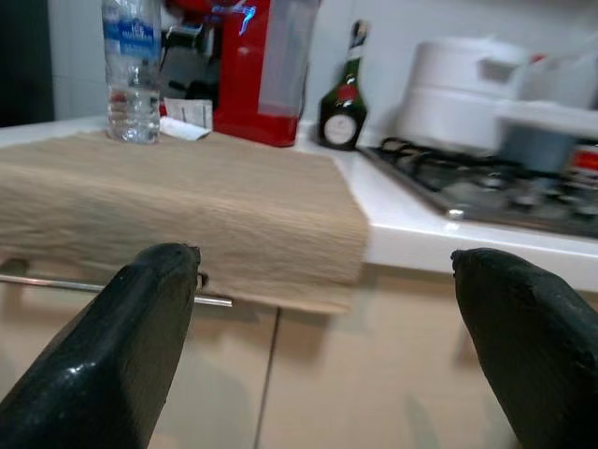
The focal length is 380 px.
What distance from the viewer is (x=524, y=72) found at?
58.3 cm

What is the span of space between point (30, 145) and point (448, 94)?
567mm

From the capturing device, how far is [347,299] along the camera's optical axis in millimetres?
314

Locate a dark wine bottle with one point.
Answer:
(341, 107)

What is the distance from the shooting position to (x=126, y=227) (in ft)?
0.930

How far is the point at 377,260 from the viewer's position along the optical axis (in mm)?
316

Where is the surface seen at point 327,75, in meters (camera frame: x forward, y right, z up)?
(0.782, 0.061, 0.301)

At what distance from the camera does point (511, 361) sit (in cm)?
7.6

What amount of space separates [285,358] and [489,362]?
0.983 feet

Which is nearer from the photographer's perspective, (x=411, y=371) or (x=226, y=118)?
(x=411, y=371)

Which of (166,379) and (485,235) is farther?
(485,235)

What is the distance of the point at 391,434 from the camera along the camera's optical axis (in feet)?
1.316

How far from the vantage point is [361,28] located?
2.215ft

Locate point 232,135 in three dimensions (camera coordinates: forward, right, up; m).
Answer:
(0.607, -0.106, 0.137)

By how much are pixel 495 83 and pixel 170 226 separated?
0.548m

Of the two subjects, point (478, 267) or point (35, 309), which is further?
point (35, 309)

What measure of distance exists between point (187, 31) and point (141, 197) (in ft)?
1.411

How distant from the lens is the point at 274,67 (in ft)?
1.921
